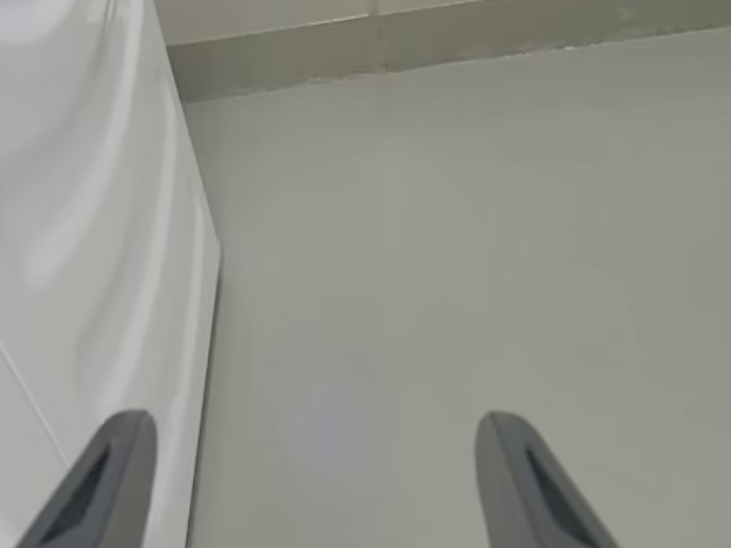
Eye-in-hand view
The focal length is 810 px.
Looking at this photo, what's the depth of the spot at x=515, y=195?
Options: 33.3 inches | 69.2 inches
33.3 inches
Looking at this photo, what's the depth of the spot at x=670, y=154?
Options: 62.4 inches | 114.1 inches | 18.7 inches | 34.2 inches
34.2 inches
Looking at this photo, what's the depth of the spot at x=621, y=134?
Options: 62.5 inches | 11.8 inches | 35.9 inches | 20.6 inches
35.9 inches
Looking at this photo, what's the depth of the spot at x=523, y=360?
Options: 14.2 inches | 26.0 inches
26.0 inches
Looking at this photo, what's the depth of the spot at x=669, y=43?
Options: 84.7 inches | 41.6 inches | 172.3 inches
41.6 inches
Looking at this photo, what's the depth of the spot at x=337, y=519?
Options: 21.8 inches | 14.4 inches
21.8 inches
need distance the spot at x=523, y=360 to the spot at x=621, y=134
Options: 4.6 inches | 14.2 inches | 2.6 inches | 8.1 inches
14.2 inches
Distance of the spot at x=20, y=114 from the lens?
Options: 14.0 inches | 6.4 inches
14.0 inches
